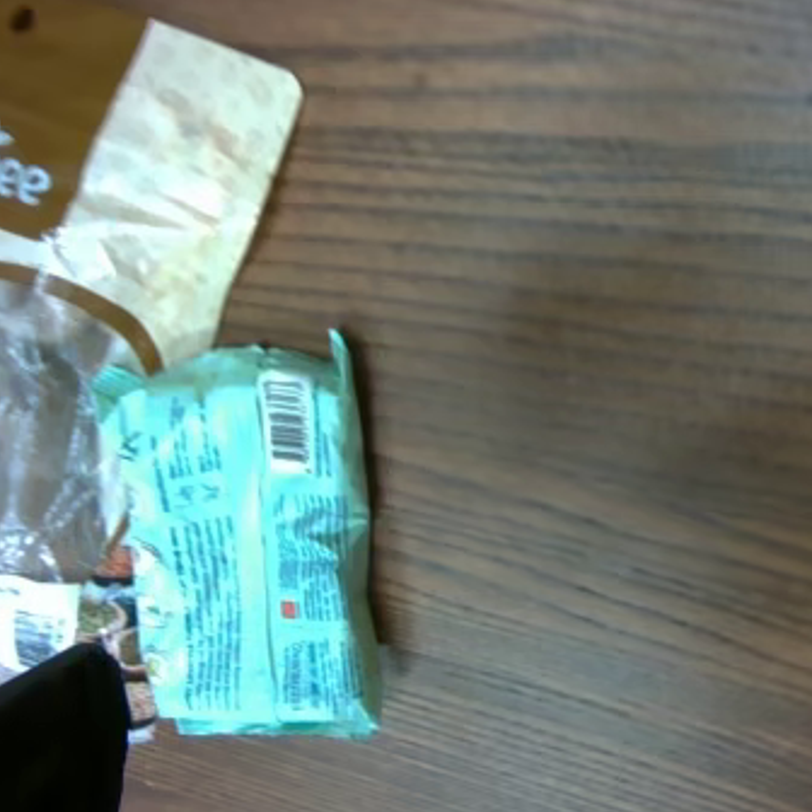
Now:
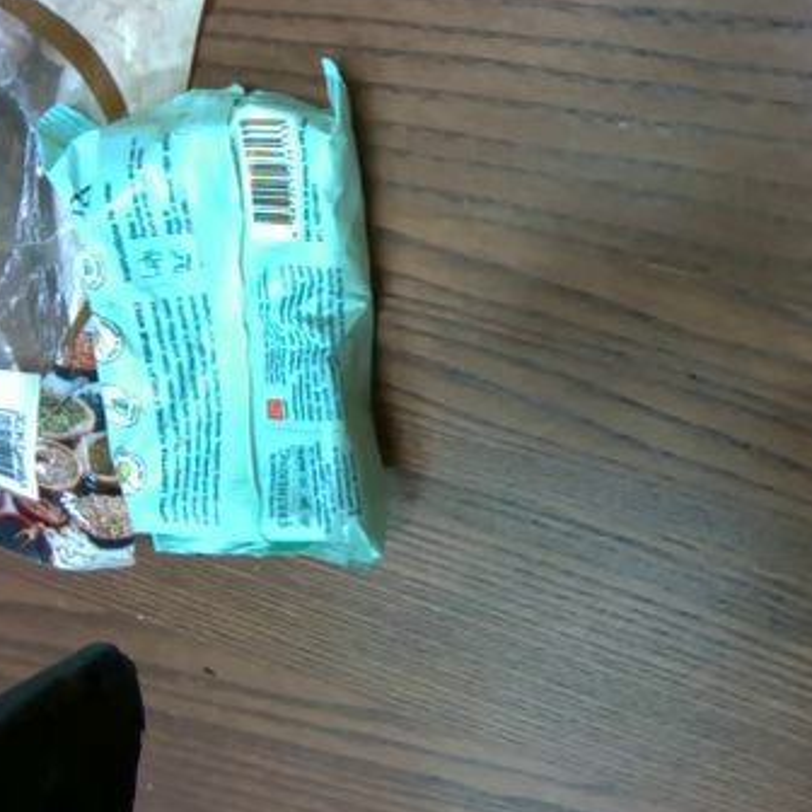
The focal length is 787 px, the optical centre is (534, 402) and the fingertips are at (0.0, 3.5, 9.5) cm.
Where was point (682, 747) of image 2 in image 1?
out of view
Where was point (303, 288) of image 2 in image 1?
[314, 512]
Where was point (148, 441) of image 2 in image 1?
[176, 639]
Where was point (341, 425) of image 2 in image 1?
[347, 623]
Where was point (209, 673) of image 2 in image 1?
out of view
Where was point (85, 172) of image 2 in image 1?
[133, 425]
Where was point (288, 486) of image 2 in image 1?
[300, 676]
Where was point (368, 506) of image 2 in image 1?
[368, 687]
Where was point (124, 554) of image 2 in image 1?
[144, 733]
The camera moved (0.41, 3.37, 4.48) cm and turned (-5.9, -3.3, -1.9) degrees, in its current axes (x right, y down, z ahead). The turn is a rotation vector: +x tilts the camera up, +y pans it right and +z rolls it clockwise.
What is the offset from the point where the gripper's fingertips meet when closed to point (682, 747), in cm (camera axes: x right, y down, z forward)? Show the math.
In image 1: out of view, so can't triangulate
Depth ≈ 23.6 cm
Right of the camera = (x - centre x) · depth / focal length = (682 - 534) · 23.6 / 787 = 4.4 cm
Down from the camera = (y - centre y) · depth / focal length = (747 - 402) · 23.6 / 787 = 10.3 cm
Offset = (right, down, depth) - fingertips = (4.4, 10.3, 23.6) - (0.0, 3.5, 9.5) = (4.4, 6.8, 14.1) cm
Between the fingers? no
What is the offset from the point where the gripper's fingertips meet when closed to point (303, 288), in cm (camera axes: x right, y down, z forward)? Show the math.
In image 1: (314, 512)
Lens distortion: small
With the camera's turn undone = (314, 512) rotated by (5.9, 3.3, 1.9) degrees = (362, 423)
Shift in y = 423 - 288 = 135 px
Pixels from centre = 423 - 402 = 21 px
Depth = (focal length · move down - pixels from centre · move ahead) / shift = (787 · 3.37 - 21 · 4.48) / 135 = (2652.19 - 94.08) / 135 = 2558.11 / 135 = 18.9 cm
Right of the camera = (x - centre x) · depth / focal length = (303 - 534) · 18.9 / 787 = -5.5 cm
Down from the camera = (y - centre y) · depth / focal length = (288 - 402) · 18.9 / 787 = -2.7 cm
Offset = (right, down, depth) - fingertips = (-5.5, -2.7, 18.9) - (0.0, 3.5, 9.5) = (-5.5, -6.2, 9.4) cm
Between the fingers? no
